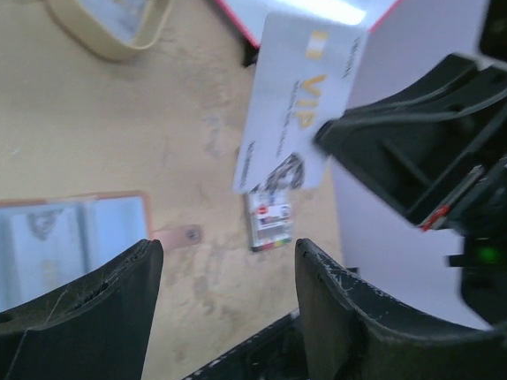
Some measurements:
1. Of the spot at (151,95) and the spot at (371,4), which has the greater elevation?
The spot at (371,4) is higher.
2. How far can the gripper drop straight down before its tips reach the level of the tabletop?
The drop is 21.5 cm.
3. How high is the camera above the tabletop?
The camera is at 31.1 cm.
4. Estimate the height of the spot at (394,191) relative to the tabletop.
Its height is 25.0 cm.
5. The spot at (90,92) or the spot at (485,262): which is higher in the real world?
The spot at (485,262) is higher.
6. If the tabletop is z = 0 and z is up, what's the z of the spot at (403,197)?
It's 25.3 cm up.
